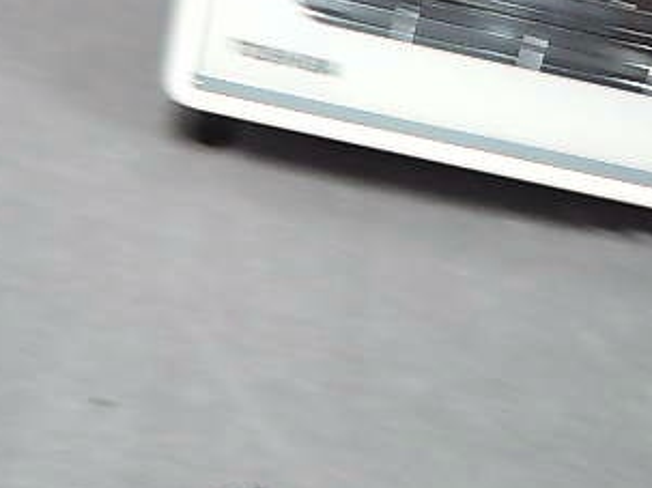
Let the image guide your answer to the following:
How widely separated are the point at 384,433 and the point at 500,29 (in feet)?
0.54

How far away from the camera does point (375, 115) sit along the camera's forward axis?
1.305ft

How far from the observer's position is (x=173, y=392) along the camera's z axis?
0.968ft

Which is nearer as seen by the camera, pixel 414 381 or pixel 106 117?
pixel 414 381

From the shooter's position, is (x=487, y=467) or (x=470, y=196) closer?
(x=487, y=467)

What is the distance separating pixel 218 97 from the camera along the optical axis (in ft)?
1.28

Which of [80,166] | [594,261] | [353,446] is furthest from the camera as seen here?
[594,261]

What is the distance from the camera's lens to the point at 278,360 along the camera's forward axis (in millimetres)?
320

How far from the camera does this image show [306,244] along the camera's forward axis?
381mm

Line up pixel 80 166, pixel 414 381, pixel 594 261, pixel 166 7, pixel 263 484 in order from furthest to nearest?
pixel 166 7 → pixel 594 261 → pixel 80 166 → pixel 414 381 → pixel 263 484

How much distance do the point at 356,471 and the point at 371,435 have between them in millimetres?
18

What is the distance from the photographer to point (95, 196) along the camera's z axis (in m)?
0.37

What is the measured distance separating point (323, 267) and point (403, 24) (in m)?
0.10

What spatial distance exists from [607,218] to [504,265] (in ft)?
0.26

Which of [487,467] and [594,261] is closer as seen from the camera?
[487,467]

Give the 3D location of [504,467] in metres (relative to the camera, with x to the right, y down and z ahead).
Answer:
(0.055, 0.069, 0.303)

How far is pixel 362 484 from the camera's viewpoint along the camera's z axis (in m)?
0.28

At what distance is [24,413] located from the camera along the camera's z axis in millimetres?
273

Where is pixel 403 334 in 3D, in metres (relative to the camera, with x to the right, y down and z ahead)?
(0.027, 0.032, 0.347)

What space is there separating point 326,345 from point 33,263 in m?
0.10

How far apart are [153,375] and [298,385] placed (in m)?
0.05

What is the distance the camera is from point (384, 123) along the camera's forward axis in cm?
39.8

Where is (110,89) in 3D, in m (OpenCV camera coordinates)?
(-0.098, -0.071, 0.448)
